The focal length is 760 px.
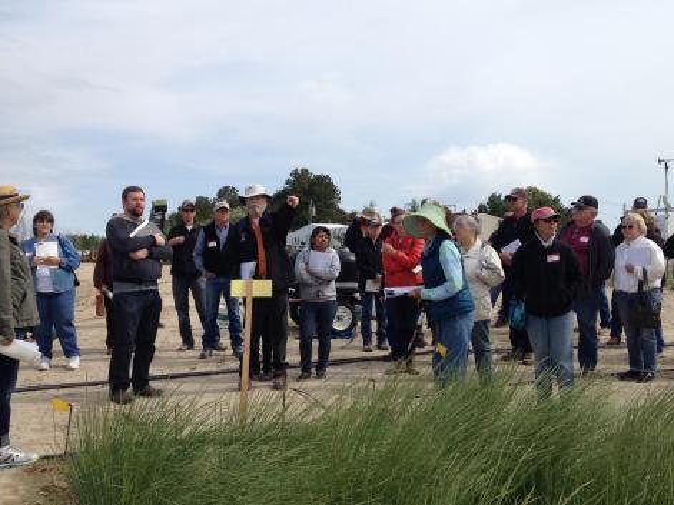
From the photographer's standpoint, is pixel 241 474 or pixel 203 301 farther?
pixel 203 301

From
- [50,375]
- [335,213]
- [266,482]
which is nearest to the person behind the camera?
[266,482]

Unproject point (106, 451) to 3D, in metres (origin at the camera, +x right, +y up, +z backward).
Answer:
(-1.17, -1.01, -3.90)

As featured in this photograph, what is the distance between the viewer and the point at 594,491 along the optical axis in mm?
3841

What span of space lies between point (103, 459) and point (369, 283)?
6734 millimetres

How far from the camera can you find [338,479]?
3.64 m

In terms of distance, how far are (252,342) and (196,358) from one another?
213 cm

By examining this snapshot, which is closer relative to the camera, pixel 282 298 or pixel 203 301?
pixel 282 298

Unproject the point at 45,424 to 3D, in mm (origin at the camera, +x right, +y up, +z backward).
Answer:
(-2355, -1386, -6187)

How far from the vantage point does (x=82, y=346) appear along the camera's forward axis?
445 inches

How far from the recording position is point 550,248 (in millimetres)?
6250

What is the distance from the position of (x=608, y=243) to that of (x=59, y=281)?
6128mm

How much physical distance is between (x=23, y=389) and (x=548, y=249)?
5203 millimetres

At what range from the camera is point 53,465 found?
4.73 metres

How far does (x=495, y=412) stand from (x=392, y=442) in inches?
30.8

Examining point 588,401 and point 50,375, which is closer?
point 588,401

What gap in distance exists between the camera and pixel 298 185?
61.6 m

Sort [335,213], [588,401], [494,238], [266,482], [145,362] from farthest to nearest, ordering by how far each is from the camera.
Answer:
[335,213] > [494,238] > [145,362] > [588,401] > [266,482]

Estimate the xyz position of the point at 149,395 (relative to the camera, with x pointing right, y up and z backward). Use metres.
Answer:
(-1.70, -1.30, -6.95)

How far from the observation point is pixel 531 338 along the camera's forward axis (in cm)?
623

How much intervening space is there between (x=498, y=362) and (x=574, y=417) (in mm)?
1098

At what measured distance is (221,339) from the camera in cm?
1165

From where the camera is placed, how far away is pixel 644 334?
25.7 ft
